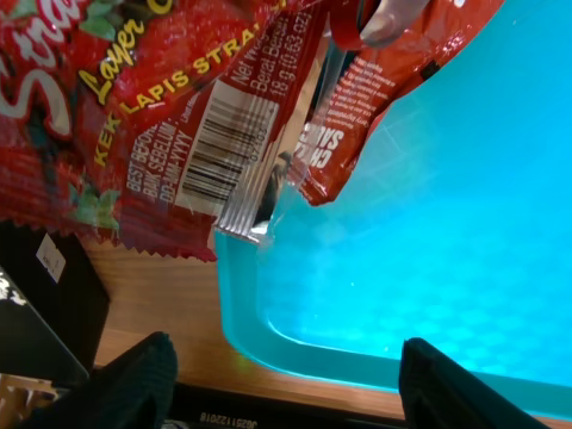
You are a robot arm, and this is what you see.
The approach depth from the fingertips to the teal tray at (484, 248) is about 67 mm.
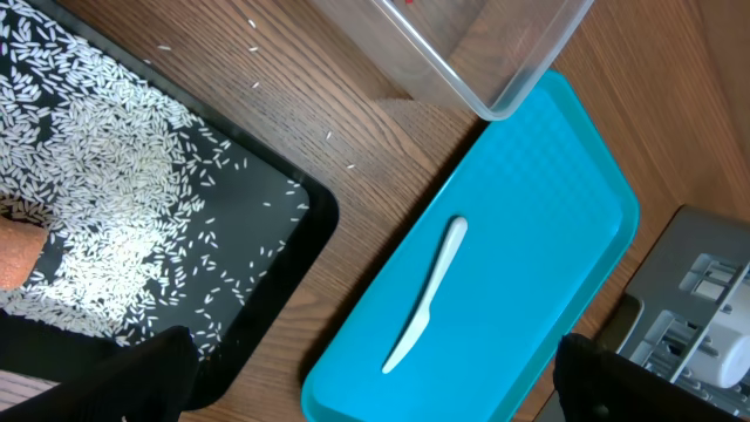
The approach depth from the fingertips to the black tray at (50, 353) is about 101 mm.
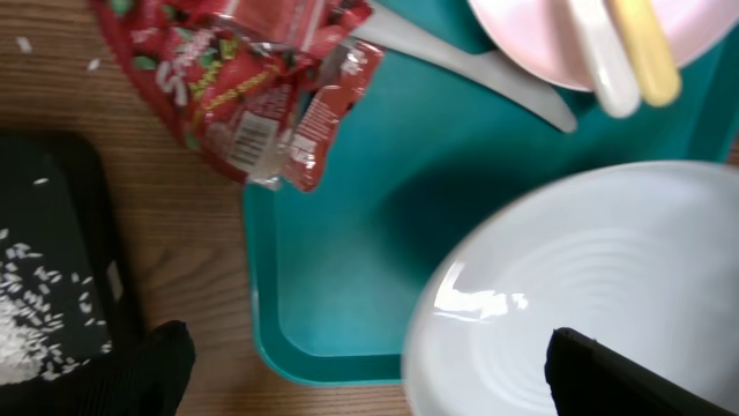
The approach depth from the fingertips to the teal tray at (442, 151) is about 153 mm.
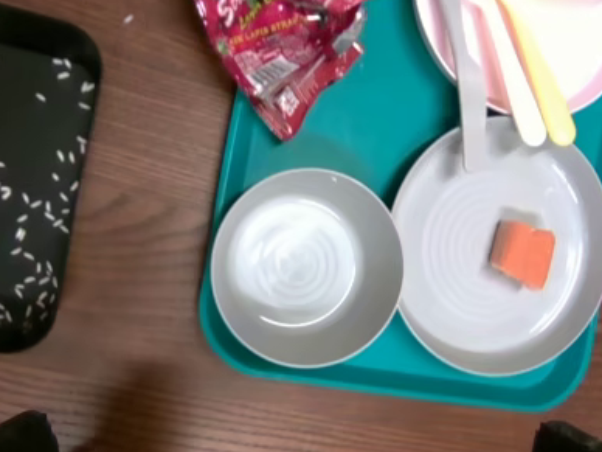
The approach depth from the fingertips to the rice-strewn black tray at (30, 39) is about 251 mm.
